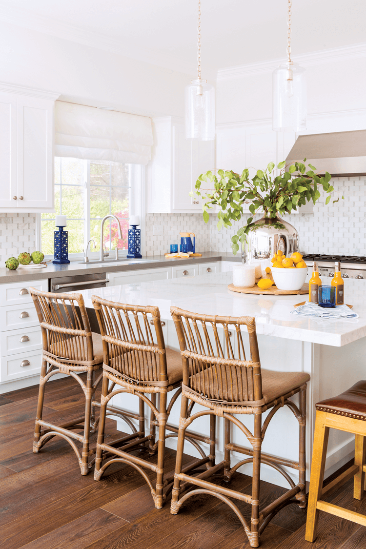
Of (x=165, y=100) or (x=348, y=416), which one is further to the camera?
(x=165, y=100)

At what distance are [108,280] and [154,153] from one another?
6.09 ft

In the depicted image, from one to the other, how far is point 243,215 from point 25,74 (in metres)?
3.01

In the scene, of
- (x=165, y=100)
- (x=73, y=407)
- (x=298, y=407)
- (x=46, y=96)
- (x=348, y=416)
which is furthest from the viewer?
(x=165, y=100)

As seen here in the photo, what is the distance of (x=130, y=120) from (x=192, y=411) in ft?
11.5

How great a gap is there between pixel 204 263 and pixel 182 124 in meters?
1.55

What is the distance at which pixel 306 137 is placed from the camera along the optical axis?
17.4ft

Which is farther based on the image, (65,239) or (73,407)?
(65,239)

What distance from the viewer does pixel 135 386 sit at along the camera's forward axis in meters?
2.38

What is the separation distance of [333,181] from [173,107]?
1.85 metres

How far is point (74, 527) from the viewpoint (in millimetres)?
2199

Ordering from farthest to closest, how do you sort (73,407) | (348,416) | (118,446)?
(73,407) > (118,446) > (348,416)

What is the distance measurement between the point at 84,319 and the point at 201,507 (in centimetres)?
102

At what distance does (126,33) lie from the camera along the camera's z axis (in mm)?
4547

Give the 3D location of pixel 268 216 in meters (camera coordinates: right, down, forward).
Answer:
(0.52, -0.35, 3.14)

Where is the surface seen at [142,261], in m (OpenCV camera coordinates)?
(-0.39, -0.13, 5.09)

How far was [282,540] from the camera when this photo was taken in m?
2.11

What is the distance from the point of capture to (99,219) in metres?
5.38

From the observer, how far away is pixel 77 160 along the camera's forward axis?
5121 mm

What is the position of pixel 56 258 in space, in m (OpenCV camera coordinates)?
(-1.16, -0.14, 4.76)

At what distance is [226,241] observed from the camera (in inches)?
254

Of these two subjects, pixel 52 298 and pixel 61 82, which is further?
pixel 61 82

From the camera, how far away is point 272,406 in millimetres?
2094
